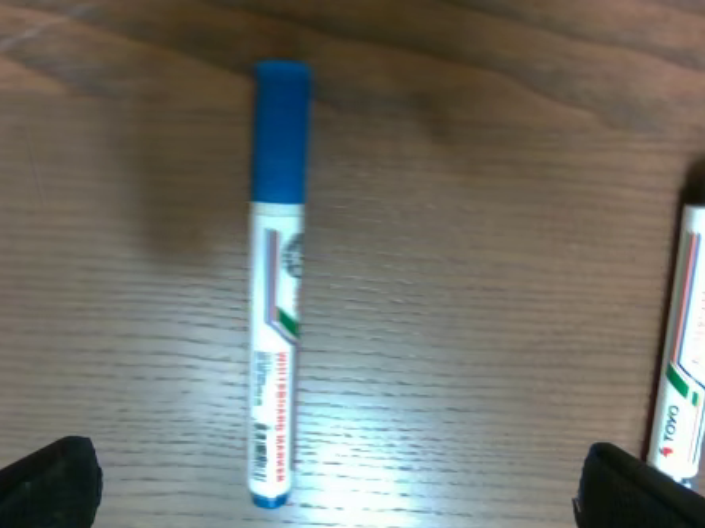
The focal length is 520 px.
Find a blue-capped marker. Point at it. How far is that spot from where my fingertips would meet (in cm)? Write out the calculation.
Where the fingertips would meet: at (328, 468), depth ≈ 9.5 cm
Blue-capped marker: at (283, 76), depth ≈ 14.0 cm
Forward = object depth − fingertip depth = 14.0 − 9.5 = 4.5 cm
Right of the fingertips ≈ -1.3 cm
Down from the fingertips ≈ -9.1 cm
Straight-line distance = √(forward² + right² + down²) = √(4.5² + (-1.3)² + (-9.1)²) = 10.2 cm
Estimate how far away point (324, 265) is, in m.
0.17
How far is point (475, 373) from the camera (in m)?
0.18
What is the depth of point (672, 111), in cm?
16.1
